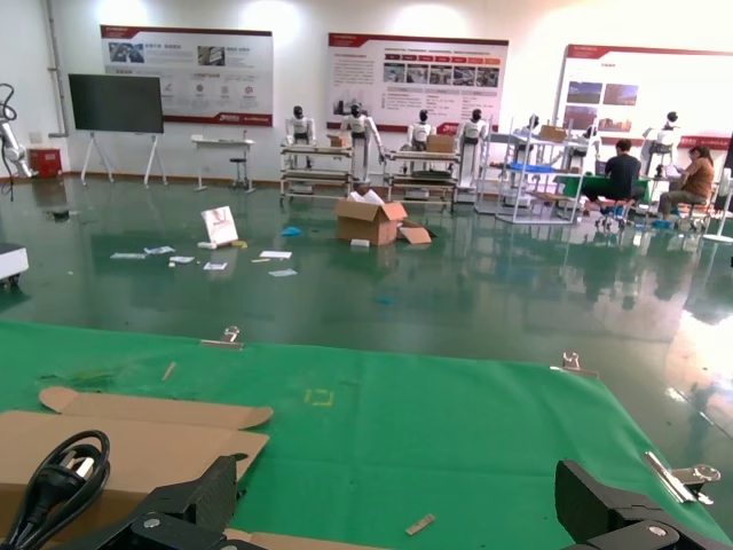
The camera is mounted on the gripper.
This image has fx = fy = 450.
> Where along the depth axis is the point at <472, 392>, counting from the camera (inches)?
26.3
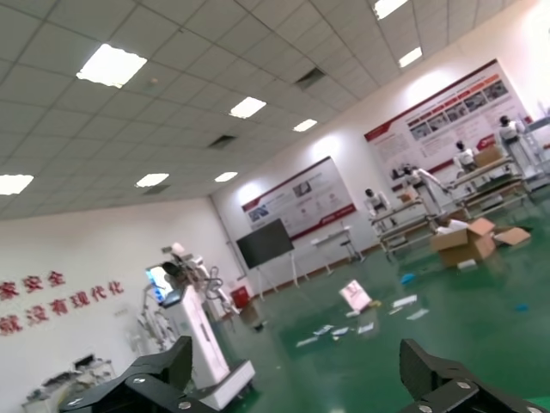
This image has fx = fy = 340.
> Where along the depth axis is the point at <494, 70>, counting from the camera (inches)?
247.4
